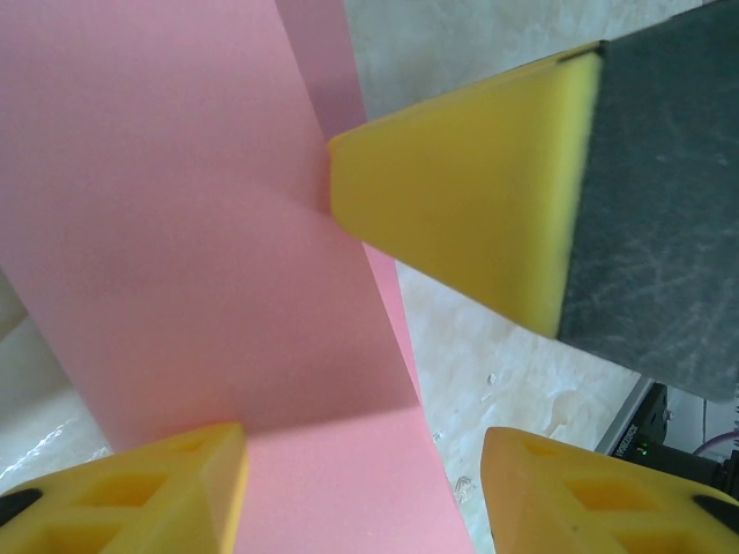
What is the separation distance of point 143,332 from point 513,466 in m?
0.07

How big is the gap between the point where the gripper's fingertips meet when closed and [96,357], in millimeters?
59

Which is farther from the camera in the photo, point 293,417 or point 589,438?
point 589,438

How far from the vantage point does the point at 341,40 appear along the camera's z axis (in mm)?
149

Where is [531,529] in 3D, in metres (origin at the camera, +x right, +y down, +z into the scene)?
(0.026, 0.038, 0.069)

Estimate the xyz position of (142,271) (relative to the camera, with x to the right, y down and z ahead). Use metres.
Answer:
(-0.043, -0.002, 0.089)

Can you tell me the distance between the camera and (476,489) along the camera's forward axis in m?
0.24

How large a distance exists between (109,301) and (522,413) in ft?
0.79

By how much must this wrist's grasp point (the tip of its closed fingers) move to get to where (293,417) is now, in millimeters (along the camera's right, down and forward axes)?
(-16, -4, 7)

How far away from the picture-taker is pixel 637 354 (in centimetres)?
5.4

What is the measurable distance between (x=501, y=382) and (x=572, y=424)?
11.6 cm

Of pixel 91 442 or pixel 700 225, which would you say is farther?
pixel 91 442

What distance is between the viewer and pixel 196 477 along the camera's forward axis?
0.224 ft

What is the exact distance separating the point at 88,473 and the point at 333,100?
0.12 metres

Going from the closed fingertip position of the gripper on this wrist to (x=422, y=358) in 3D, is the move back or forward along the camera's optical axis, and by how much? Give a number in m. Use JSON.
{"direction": "forward", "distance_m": 0.103}

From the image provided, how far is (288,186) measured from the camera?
3.54 inches

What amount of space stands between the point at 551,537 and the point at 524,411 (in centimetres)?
22.3

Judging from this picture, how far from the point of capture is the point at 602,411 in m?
0.36

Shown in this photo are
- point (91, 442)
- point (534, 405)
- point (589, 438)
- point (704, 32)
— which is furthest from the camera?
point (589, 438)

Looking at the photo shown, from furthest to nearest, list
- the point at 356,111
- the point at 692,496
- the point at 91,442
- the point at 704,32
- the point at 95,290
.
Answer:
the point at 356,111, the point at 91,442, the point at 95,290, the point at 692,496, the point at 704,32

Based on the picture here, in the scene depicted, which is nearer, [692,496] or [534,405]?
[692,496]

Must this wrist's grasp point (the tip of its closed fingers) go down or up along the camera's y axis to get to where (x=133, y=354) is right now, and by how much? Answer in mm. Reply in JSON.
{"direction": "up", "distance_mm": 19}

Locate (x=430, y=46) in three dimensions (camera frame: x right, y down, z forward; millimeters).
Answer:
(27, -93, 179)

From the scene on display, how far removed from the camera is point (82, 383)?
96 mm

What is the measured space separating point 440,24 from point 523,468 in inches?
6.79

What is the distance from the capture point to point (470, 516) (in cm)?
24.0

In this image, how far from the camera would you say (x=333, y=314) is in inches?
3.83
